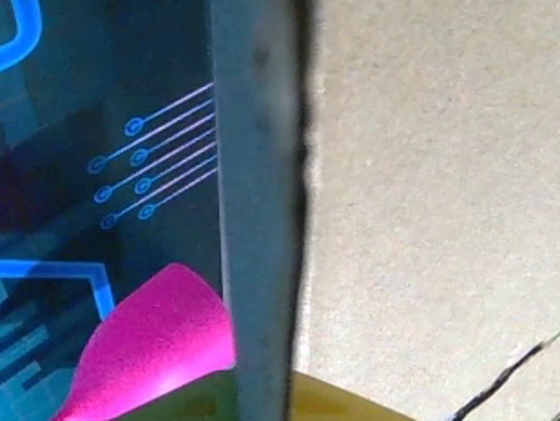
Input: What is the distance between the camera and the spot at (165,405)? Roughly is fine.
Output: around 8cm
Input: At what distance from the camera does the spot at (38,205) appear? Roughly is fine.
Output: around 55cm
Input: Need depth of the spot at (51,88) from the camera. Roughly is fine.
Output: around 49cm
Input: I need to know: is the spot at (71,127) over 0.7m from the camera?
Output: no
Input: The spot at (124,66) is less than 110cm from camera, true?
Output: yes
